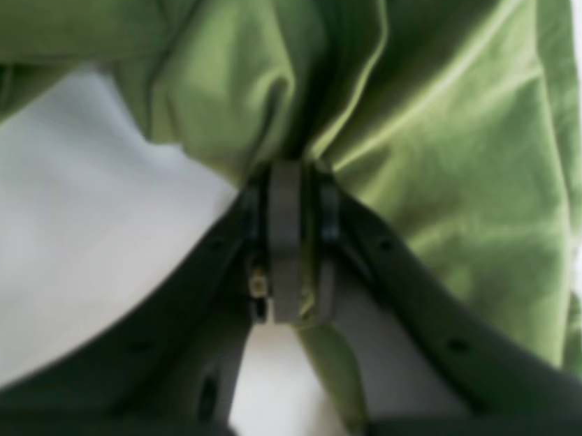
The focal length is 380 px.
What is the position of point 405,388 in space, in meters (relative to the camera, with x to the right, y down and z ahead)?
(0.020, 0.029, 0.066)

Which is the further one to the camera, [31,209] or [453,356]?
[31,209]

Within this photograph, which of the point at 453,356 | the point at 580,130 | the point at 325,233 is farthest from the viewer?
the point at 580,130

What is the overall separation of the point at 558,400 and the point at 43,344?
166 mm

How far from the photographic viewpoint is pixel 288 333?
0.502 ft

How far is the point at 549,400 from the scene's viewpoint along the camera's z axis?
0.048 m

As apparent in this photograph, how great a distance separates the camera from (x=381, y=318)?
7.2 centimetres

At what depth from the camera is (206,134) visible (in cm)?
11.9

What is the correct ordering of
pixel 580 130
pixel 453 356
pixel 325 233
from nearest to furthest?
pixel 453 356 < pixel 325 233 < pixel 580 130

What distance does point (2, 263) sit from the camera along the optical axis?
0.150m

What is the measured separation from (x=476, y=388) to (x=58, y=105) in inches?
6.41

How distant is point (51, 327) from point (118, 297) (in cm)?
2.8

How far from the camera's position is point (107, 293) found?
0.489 ft

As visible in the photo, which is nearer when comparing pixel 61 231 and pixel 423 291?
pixel 423 291

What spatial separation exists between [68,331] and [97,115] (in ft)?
0.274

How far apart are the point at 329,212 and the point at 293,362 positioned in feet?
0.269

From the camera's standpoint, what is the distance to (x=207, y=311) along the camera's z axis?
6.8 cm

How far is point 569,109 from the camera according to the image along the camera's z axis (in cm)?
14.3

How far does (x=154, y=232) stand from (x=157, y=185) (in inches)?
0.71

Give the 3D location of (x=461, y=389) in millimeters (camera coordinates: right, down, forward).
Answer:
(23, 23, 50)

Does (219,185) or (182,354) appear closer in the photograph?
(182,354)

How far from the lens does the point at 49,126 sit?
0.148 metres

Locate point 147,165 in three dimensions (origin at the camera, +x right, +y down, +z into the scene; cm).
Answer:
(-5.5, -2.0, 14.8)
